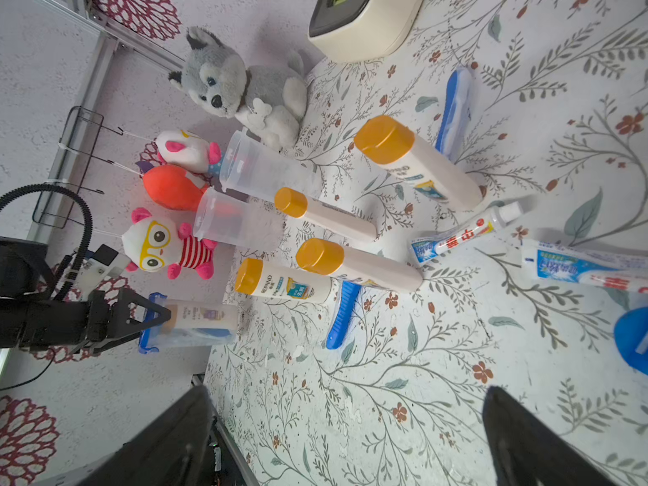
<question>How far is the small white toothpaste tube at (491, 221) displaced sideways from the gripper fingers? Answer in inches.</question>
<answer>Right 4.3 inches.</answer>
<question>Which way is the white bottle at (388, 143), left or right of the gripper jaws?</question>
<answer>Right.</answer>
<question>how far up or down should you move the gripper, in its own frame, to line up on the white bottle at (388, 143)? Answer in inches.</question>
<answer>Up 2.5 inches.</answer>
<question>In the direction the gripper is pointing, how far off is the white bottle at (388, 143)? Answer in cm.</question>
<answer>12.3 centimeters.</answer>
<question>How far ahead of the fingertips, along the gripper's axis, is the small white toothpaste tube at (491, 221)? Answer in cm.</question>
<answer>13.9 centimeters.</answer>
